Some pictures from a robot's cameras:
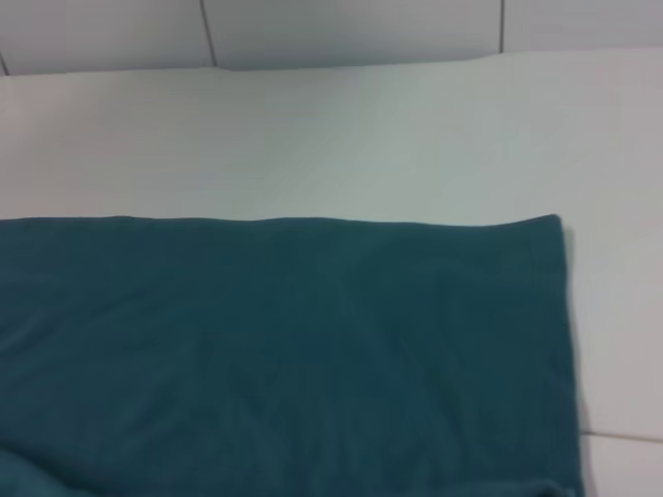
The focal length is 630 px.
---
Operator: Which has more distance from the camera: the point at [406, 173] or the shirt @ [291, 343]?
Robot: The point at [406, 173].
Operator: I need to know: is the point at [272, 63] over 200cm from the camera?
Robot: No.
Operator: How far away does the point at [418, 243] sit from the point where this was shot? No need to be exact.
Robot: Approx. 45cm.
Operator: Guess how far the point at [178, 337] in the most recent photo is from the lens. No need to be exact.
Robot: Approx. 39cm.
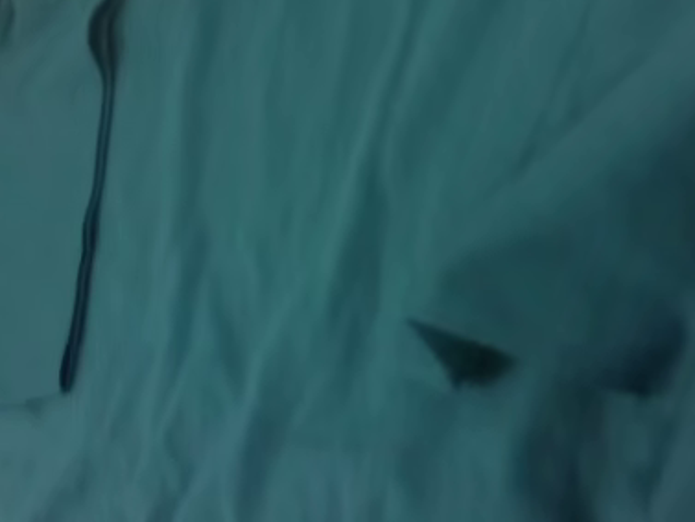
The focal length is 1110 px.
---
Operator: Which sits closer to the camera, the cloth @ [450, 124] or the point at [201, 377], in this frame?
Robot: The cloth @ [450, 124].
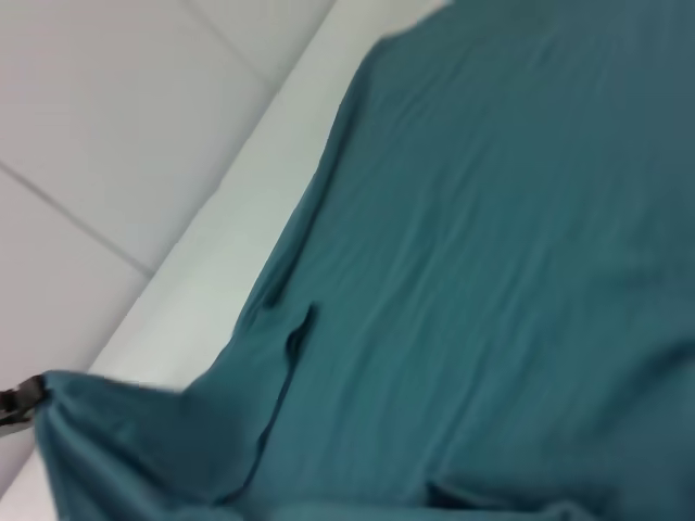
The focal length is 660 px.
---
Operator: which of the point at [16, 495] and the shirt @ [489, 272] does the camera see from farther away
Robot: The point at [16, 495].
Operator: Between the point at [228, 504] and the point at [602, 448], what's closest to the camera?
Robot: The point at [602, 448].
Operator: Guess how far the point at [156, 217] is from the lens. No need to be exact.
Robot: Approx. 101cm.
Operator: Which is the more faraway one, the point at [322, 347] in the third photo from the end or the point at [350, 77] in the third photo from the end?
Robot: The point at [350, 77] in the third photo from the end.
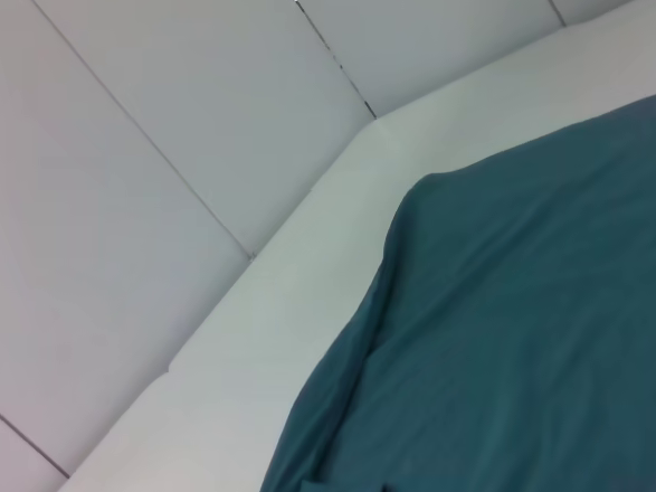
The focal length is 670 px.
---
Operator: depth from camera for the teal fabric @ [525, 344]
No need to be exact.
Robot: Approx. 44cm.
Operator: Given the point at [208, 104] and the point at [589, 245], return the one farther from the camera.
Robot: The point at [208, 104].
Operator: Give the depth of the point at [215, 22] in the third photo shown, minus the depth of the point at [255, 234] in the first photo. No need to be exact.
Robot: 59cm.
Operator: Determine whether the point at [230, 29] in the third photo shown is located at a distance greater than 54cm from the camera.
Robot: Yes.
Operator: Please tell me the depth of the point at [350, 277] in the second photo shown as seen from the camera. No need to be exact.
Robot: Approx. 31cm.
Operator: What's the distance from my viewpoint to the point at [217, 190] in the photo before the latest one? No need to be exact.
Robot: Approx. 107cm.
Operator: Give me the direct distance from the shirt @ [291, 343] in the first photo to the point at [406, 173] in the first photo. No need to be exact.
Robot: Approx. 23cm.
